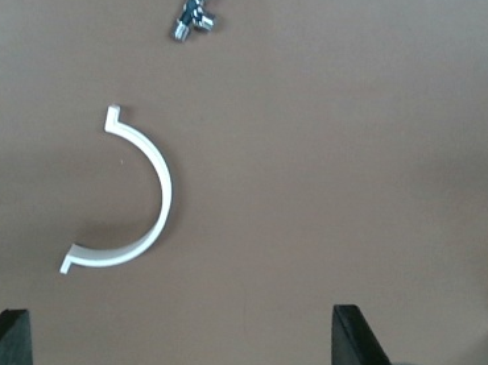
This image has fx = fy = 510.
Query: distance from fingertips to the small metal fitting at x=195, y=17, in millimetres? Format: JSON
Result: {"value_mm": 400}
